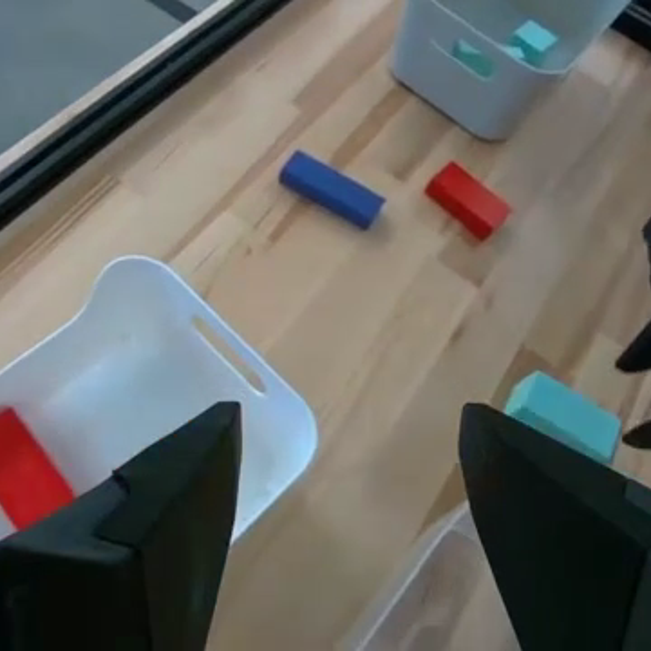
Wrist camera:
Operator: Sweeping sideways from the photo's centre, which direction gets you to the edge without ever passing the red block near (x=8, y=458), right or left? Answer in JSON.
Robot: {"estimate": "right"}
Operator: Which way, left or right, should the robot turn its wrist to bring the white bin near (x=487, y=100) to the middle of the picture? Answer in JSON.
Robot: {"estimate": "right"}
